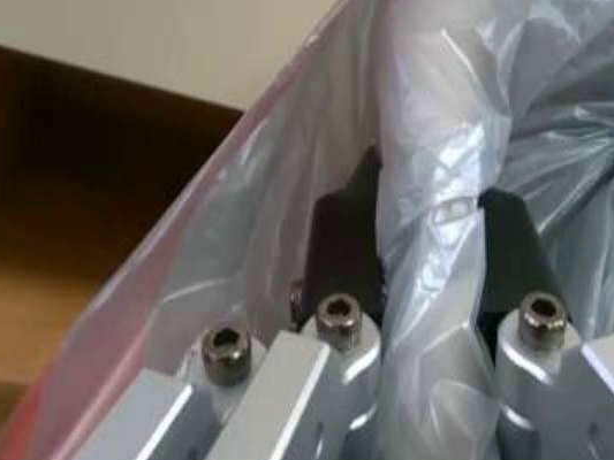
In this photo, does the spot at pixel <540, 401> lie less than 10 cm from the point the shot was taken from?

yes

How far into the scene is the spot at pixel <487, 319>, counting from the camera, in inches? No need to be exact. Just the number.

4

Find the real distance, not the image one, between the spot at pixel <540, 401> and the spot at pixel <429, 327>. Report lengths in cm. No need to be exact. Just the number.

2

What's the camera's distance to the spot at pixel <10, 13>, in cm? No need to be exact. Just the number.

29

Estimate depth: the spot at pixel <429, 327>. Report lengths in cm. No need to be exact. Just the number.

10

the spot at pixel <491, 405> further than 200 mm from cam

no

